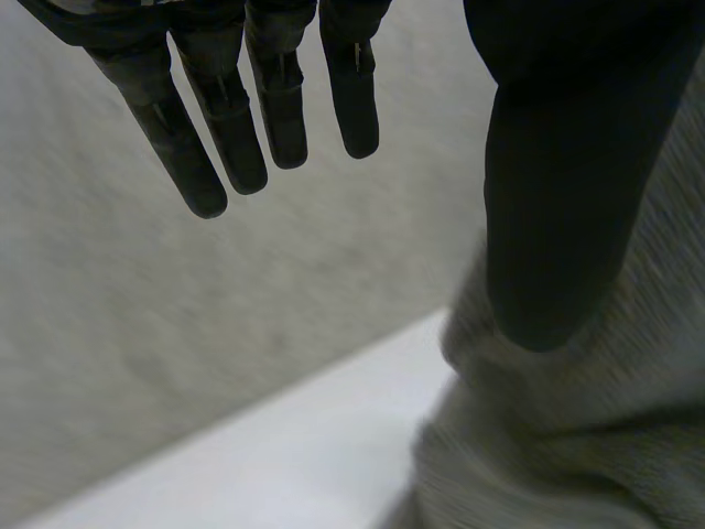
Determine whether the spot at pixel <100, 155> is located at a distance greater than 30 cm from the camera. Write 1 for yes and 0 for no.
Answer:
1
Is the spot at pixel <148, 225> in front of the spot at pixel <408, 17>, as seen from the camera? Write 1 for yes and 0 for no.
Answer:
1
From where this photo was taken, how far away is the spot at pixel <128, 136>? Report lengths in cm.
Answer:
52.9 cm
Tell me how far into the scene the spot at pixel <261, 446> sits, measured from the camera. Report lengths in cm.
Answer:
49.3 cm
